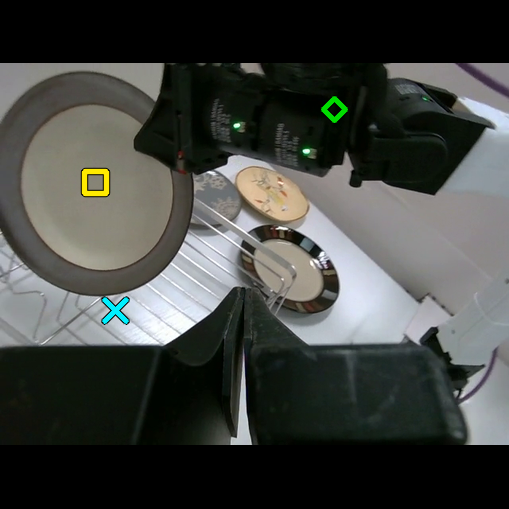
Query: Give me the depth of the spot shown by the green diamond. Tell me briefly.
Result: Roughly 21.0 cm from the viewpoint.
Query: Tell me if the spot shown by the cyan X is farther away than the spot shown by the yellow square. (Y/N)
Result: Y
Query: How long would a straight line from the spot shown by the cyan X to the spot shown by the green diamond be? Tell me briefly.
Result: About 39.3 cm, straight-line.
